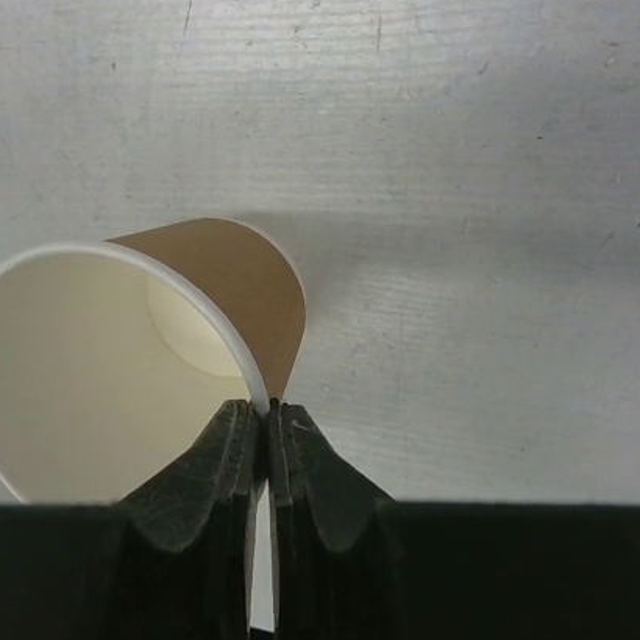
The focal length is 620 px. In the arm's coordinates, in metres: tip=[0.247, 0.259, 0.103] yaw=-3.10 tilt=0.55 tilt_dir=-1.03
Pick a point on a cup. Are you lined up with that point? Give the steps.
Cup: at (102, 353)
Spot straight below the gripper: (272, 361)
Offset right in the picture ≈ -0.064 m
Offset up in the picture ≈ -0.016 m
Picture right, in the arm's axes = (cos(yaw), sin(yaw)) = (cos(-3.10), sin(-3.10)) = (-0.999, -0.042)
Picture up, in the arm's axes = (-sin(yaw), cos(yaw)) = (0.042, -0.999)
Move = offset right × picture right + offset up × picture up = -0.064 × (-0.999, -0.042) + (-0.016) × (0.042, -0.999) = (0.063, 0.019) m
Goal = tip + move = (0.247, 0.259) + (0.063, 0.019) = (0.310, 0.278) m
Length of the move = √(0.063² + 0.019²) = 0.066 m
Lined up (within 0.02 m)? 0.066 ≥ 0.02, so no
